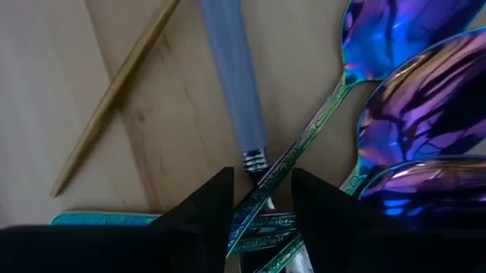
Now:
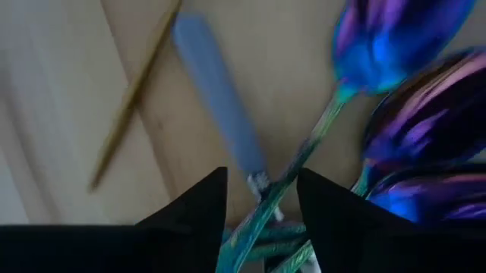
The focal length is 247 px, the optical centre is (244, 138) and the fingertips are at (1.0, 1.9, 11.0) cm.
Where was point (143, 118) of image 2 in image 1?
[124, 117]
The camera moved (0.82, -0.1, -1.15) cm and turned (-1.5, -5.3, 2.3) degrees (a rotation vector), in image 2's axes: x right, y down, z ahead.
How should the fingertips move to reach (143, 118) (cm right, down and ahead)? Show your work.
In image 1: (124, 117)
Lens distortion: small
Corrected for the turn = (124, 117) rotated by (1.5, 5.3, -2.3) degrees = (150, 116)
Disparity in x = 150 - 143 = 7 px, too small to triangulate
Depth ~ 13.2 cm
Right of the camera = (x - centre x) * depth / focal length = (143 - 244) * 13.2 / 247 = -5.4 cm
Down from the camera = (y - centre y) * depth / focal length = (118 - 138) * 13.2 / 247 = -1.1 cm
From the fingertips = (right, down, depth) - fingertips = (-5.4, -1.1, 13.2) - (1.0, 1.9, 11.0) = (-6.4, -3.0, 2.2) cm
Is that point where the fingertips would close? no
